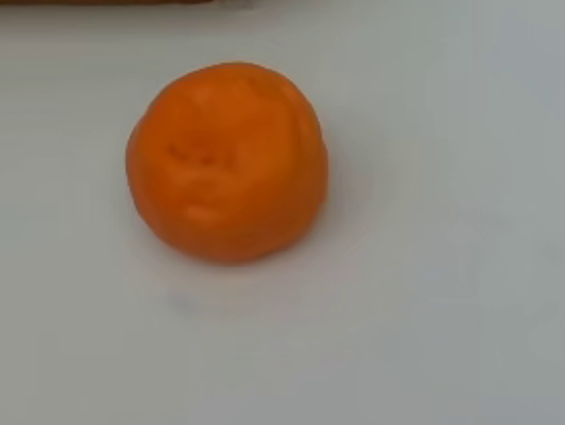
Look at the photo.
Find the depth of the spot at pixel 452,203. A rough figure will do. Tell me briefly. Somewhere near 461 mm.
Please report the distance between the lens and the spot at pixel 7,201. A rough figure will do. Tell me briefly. Close to 485 mm.
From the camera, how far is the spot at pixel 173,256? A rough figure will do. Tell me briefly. Roughly 459 mm.
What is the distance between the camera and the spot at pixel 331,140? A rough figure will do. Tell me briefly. Depth: 487 mm.
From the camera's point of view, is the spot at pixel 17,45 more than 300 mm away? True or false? True.
